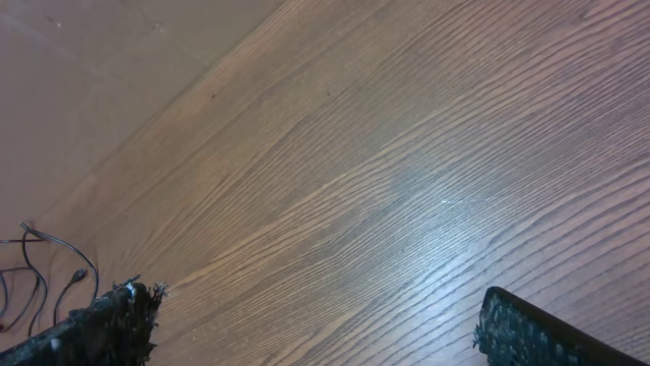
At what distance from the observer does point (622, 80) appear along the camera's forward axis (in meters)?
0.335

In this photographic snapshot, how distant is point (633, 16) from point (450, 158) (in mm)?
233

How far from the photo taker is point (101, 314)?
72mm

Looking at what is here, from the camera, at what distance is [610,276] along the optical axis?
0.967 feet

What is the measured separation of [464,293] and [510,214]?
0.097 metres

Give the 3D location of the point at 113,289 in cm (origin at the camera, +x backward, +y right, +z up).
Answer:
(-60.7, -38.8, -20.0)

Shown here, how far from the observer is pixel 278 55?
58.3 centimetres

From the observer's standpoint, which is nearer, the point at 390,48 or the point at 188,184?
the point at 390,48

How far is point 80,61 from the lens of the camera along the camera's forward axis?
0.570 metres

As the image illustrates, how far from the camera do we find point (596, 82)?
34.4 cm

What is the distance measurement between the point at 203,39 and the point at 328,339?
1.833ft

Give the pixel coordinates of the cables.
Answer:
(78, 276)

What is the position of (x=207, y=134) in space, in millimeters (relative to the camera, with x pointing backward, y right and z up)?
(-610, -212, 87)

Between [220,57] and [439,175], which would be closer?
[439,175]

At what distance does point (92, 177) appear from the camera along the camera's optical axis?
757 mm

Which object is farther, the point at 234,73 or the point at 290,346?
the point at 234,73

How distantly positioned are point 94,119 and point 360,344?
66.1 cm

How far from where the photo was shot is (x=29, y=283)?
0.749m
